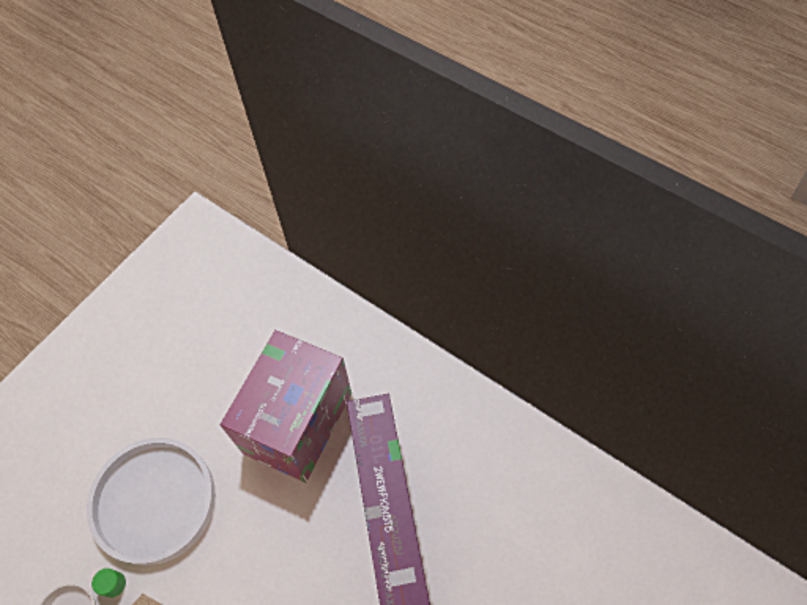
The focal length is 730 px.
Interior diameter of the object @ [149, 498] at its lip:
10.6 centimetres
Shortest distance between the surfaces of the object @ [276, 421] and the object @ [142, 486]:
3.4 centimetres
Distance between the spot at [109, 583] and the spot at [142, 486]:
9.3 centimetres
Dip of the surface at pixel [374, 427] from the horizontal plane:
0 degrees
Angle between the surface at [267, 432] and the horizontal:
0 degrees
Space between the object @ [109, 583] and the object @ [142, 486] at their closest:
0.9 centimetres
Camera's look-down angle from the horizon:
63 degrees
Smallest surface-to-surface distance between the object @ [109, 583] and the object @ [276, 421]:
14.8 centimetres
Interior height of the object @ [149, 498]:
1.4 centimetres
